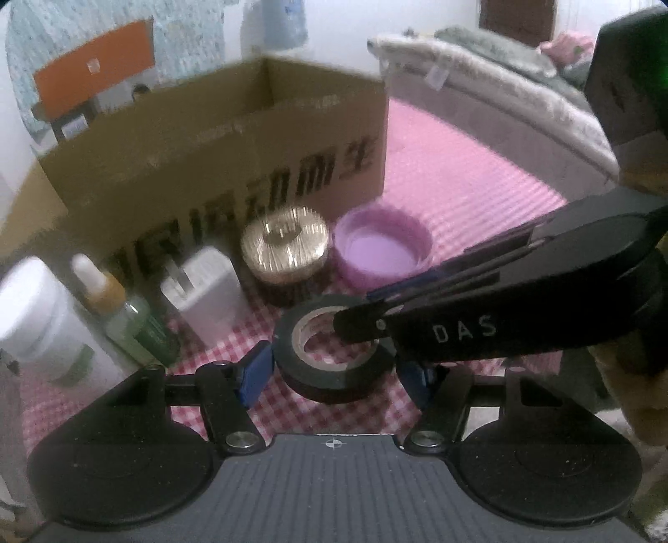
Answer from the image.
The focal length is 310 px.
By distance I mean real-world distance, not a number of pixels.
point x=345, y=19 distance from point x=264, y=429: 220 cm
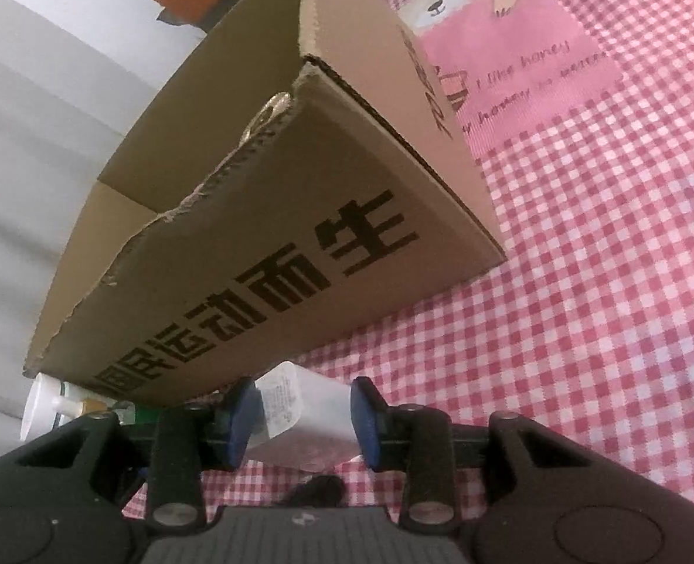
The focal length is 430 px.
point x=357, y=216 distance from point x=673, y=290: 11 cm
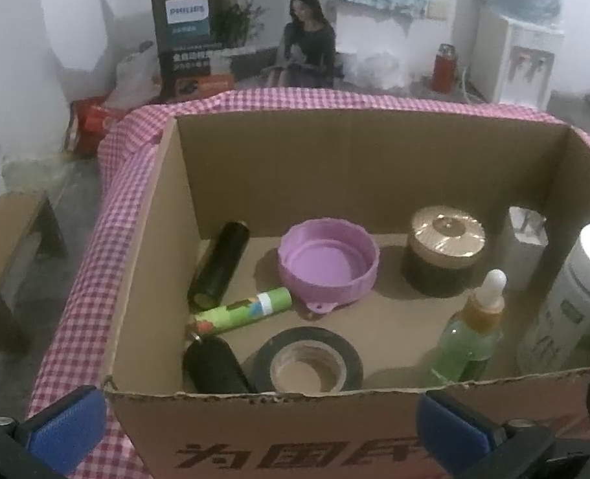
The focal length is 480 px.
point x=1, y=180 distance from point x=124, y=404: 130 cm
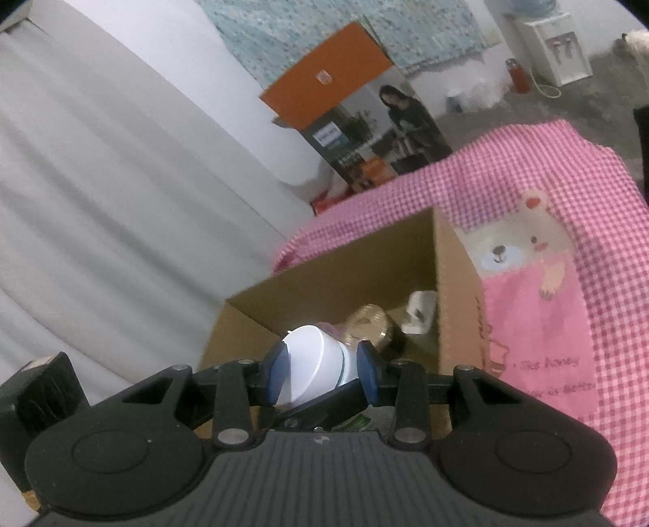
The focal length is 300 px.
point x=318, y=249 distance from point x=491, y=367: 35 cm
